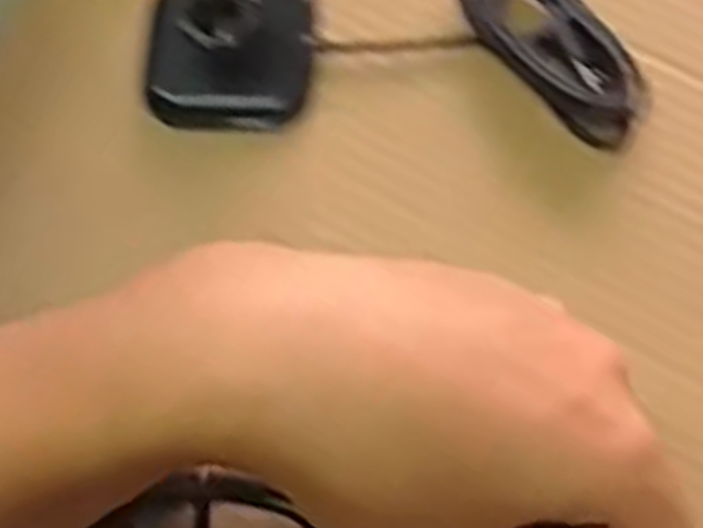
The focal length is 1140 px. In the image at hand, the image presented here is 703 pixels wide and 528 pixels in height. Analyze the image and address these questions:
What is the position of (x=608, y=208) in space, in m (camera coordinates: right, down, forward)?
(0.086, -0.019, 0.378)

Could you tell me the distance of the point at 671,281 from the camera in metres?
0.37

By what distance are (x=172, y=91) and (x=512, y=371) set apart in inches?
7.82

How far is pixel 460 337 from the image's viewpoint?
9.50 inches

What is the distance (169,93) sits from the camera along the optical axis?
39.6 cm

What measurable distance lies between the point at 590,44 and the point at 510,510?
194mm

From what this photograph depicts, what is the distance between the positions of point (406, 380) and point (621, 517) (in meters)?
0.06

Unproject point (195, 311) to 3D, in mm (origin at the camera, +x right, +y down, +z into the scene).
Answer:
(-32, 10, 239)

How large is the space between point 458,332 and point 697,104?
18.7 centimetres

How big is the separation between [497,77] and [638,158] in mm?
57

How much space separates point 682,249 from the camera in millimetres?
374

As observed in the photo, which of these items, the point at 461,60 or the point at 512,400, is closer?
the point at 512,400

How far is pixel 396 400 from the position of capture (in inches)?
9.28

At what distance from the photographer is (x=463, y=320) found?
24.4cm

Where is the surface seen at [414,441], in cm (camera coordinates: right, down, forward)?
(1.3, 3.7, 23.7)

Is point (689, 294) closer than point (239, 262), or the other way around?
point (239, 262)

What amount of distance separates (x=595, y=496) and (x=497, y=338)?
43 millimetres

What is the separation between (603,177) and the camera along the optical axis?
1.246ft

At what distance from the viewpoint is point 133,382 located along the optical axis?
23.8 cm

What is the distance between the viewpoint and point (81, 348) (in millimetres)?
247

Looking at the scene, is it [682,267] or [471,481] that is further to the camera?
[682,267]
